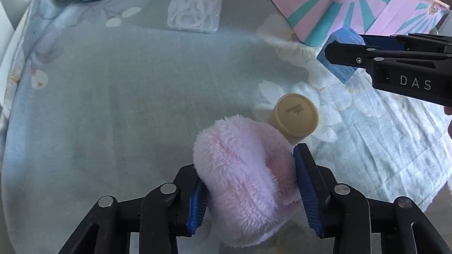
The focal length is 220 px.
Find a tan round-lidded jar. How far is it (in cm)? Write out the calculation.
Position in the image: (294, 116)
Endpoints: (277, 101), (312, 132)
Size in pixels = sqrt((312 - 277)^2 + (132 - 101)^2) = 47 px
Real size: about 3.3 cm
Depth = focal length * real size / size in pixels = 220 * 3.3 / 47 = 15.4 cm
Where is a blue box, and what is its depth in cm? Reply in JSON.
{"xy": [343, 73], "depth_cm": 17.2}
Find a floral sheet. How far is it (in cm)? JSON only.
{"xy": [113, 96], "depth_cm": 16.5}
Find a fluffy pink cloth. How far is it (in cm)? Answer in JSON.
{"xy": [245, 178], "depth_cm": 9.2}
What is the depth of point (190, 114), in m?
0.178
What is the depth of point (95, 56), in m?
0.179
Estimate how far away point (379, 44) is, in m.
0.174
